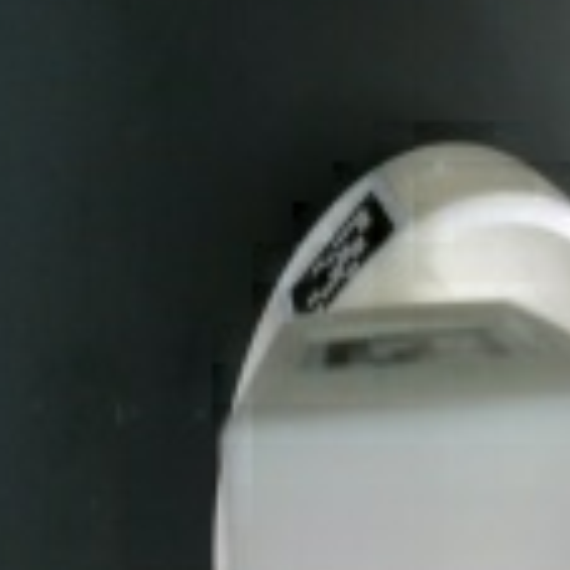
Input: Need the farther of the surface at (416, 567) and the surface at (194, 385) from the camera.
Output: surface at (194, 385)
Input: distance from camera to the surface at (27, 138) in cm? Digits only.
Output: 15.7
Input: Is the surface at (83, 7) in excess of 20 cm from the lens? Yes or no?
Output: No.
